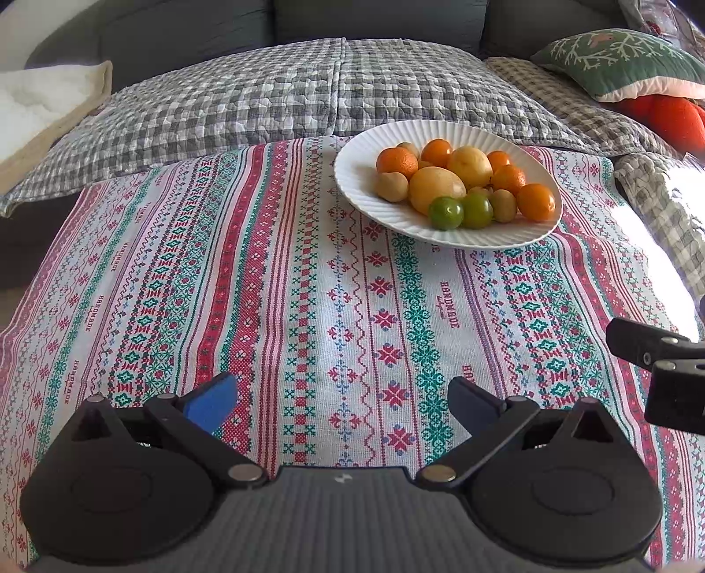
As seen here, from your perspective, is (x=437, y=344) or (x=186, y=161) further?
(x=186, y=161)

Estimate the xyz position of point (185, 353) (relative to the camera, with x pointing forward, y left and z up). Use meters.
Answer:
(0.210, 0.111, -0.036)

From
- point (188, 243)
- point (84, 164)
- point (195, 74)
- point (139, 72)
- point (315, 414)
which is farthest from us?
point (139, 72)

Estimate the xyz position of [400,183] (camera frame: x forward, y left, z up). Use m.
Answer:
(0.255, -0.047, 0.097)

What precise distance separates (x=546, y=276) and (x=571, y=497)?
238 mm

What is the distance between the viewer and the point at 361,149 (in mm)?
299

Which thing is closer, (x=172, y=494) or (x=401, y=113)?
(x=172, y=494)

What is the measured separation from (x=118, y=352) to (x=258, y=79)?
0.415m

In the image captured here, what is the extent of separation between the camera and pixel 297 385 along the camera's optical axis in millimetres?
193

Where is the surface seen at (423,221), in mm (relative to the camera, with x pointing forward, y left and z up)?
(251, -64, 64)

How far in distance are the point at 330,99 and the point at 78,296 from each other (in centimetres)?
37.4

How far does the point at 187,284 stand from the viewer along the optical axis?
25.1 cm

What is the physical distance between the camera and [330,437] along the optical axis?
175 millimetres

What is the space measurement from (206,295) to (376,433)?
0.164 meters

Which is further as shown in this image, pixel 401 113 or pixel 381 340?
pixel 401 113

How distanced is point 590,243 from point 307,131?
34.4 centimetres

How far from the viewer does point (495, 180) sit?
0.249 meters

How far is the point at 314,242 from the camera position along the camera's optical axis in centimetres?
26.2

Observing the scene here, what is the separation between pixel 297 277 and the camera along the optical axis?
0.243 metres

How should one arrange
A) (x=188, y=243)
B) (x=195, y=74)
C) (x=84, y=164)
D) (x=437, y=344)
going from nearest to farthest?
(x=437, y=344)
(x=188, y=243)
(x=84, y=164)
(x=195, y=74)

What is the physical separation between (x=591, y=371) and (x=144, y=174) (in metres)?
0.551

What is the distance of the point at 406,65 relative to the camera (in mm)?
432

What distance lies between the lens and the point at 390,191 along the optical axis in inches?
10.10
